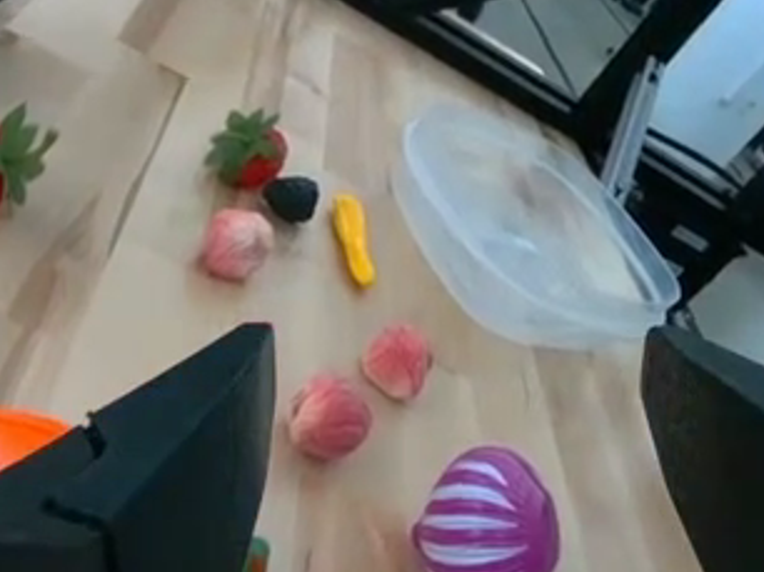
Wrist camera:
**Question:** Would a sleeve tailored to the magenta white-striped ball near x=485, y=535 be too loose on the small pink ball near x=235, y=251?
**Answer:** Yes.

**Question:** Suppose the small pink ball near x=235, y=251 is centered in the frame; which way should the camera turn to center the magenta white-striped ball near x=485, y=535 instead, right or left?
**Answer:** Right.

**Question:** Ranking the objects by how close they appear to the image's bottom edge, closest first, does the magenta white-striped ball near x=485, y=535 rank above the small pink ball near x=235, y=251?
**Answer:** Yes.

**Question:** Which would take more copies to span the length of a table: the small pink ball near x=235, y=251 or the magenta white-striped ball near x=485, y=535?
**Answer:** The small pink ball.

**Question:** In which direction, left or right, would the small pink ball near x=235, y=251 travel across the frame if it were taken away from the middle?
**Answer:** Left.

